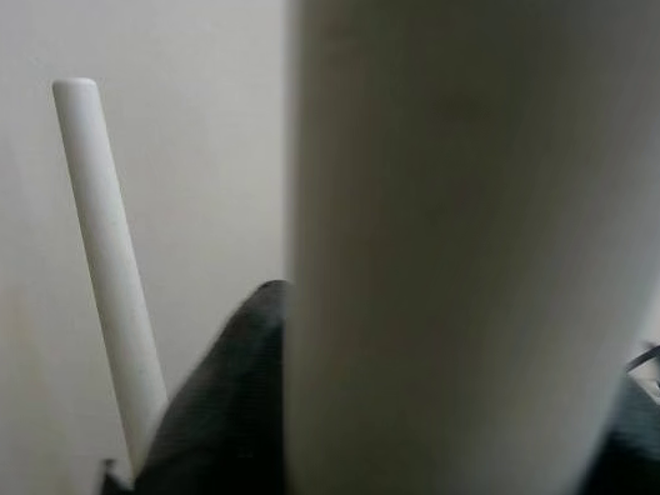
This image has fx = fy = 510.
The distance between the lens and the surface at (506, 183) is 2.1 inches.
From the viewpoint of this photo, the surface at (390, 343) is 2.4 inches away.
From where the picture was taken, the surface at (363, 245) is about 2.4 inches away.
